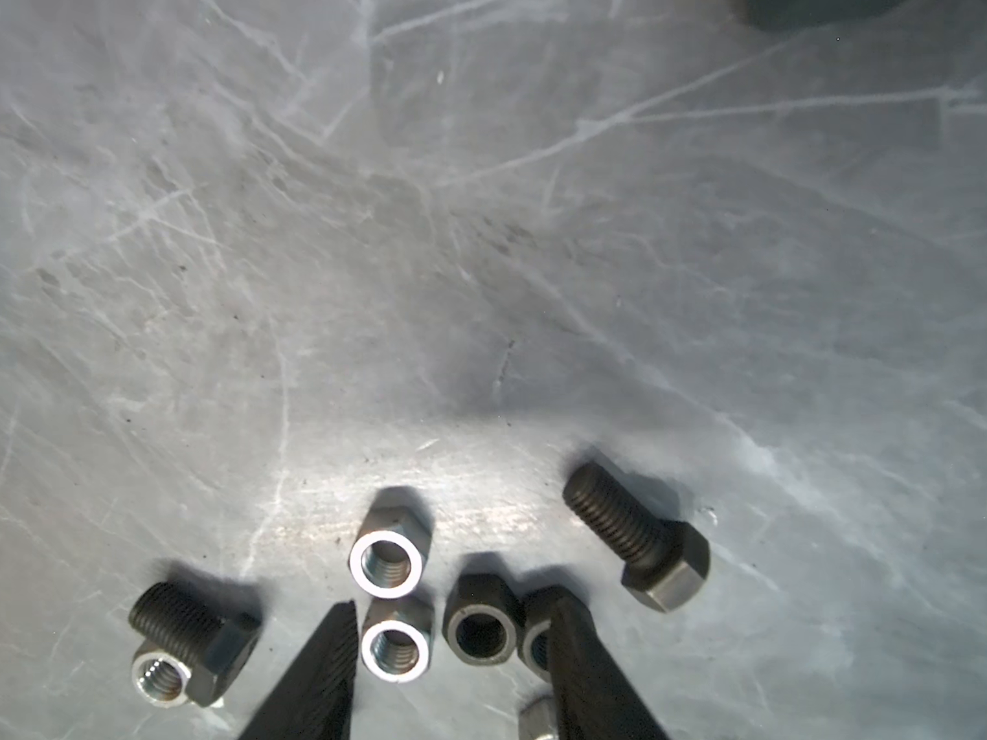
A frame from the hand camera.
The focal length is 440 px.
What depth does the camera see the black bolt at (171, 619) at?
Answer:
From where the picture was taken, the black bolt at (171, 619) is about 14.9 centimetres away.
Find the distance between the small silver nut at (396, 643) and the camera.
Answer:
The small silver nut at (396, 643) lies at roughly 15.2 centimetres from the camera.
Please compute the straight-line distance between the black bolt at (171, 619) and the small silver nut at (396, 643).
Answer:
The direct distance between the black bolt at (171, 619) and the small silver nut at (396, 643) works out to 7.7 centimetres.
